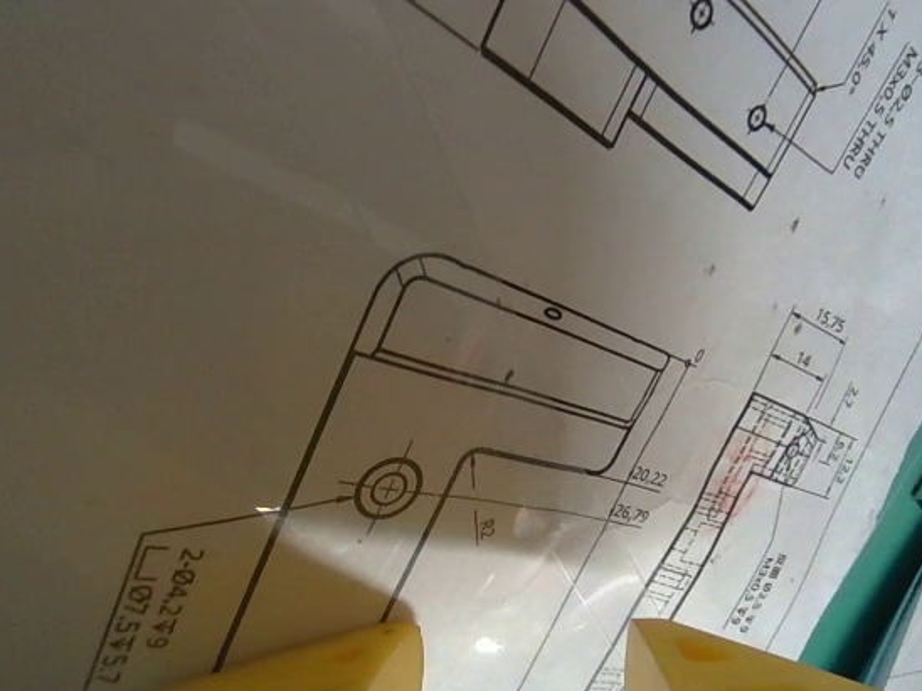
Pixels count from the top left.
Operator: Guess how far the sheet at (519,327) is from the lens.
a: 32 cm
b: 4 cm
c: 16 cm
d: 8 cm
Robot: d: 8 cm
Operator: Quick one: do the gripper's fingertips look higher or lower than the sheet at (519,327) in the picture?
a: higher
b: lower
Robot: b: lower
